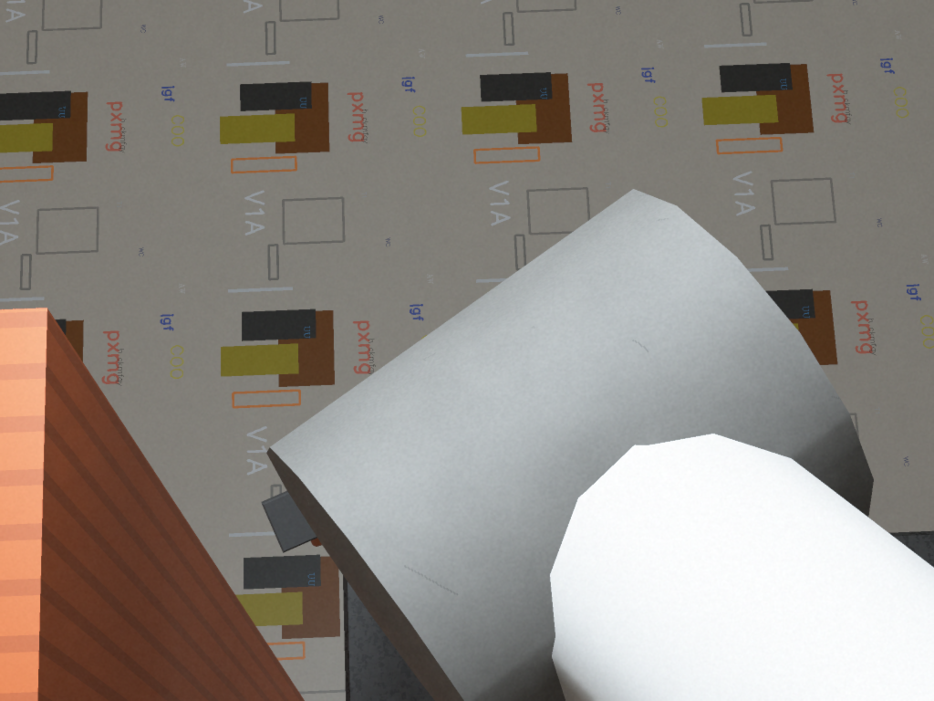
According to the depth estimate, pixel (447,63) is 6 feet from the camera.
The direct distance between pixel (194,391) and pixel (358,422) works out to 5 feet.
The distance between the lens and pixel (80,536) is 2 feet.
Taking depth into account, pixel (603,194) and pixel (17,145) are 2 feet apart.
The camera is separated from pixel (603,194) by 6 feet.
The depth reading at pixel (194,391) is 6 feet.
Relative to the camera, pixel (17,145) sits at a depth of 6 feet.
